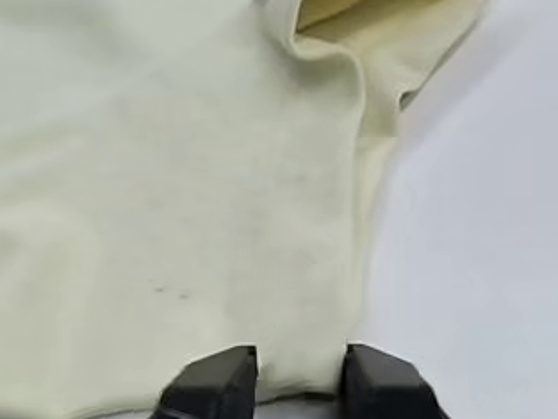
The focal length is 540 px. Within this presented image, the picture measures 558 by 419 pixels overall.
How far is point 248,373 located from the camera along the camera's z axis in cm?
8.1

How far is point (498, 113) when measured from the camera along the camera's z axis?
129 millimetres

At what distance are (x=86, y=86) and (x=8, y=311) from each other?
7.0 centimetres

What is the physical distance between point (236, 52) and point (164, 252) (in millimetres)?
61

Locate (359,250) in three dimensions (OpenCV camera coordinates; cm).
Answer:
(1.7, 0.9, 11.4)

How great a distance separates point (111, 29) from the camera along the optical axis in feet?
0.58

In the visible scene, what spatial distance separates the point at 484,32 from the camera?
0.14m

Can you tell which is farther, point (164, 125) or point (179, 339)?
point (164, 125)

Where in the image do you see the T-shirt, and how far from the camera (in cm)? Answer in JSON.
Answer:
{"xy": [91, 132], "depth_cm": 15.3}

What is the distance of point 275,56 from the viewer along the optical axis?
0.15m

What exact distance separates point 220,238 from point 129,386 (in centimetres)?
3.7

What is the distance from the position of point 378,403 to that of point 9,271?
0.10 meters

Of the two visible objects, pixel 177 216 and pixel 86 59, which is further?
pixel 86 59

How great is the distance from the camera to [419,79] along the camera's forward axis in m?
0.14

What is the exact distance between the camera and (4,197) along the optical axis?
14.4 centimetres

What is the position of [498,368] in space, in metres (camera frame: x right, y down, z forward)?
(0.041, 0.029, 0.095)

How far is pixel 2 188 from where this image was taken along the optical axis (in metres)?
0.15
